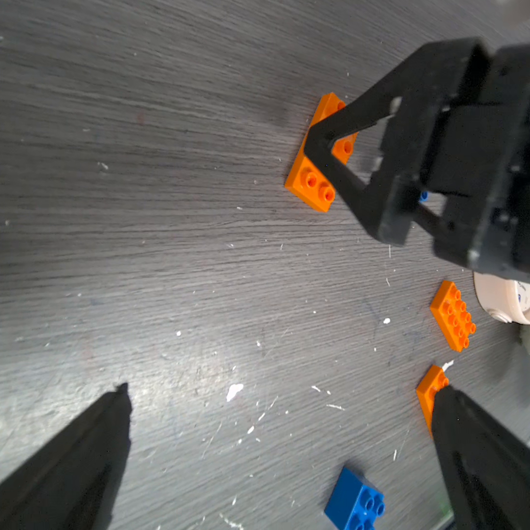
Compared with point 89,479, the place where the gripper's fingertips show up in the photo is higher.
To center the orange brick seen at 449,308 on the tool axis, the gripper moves 15.7 cm right and 10.6 cm down.
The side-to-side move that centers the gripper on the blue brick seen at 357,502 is 5.8 cm right.
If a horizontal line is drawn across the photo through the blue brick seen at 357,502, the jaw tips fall above it.
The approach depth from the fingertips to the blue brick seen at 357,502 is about 6.0 cm.
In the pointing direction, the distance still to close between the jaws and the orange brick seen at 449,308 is 16.9 cm.
